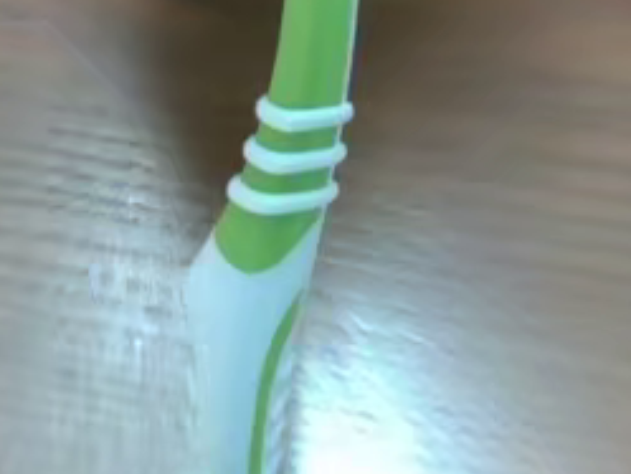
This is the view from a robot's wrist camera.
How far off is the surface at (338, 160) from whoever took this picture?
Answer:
12.2 centimetres
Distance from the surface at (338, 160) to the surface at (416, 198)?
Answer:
1.3 centimetres
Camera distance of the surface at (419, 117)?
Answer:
12.1 centimetres
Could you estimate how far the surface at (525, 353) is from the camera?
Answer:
13.3 centimetres
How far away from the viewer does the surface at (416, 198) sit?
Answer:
12.5 centimetres
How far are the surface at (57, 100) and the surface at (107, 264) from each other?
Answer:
2.6 centimetres
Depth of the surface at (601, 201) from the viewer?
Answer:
12.5 centimetres
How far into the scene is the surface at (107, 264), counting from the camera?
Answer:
12.8 centimetres
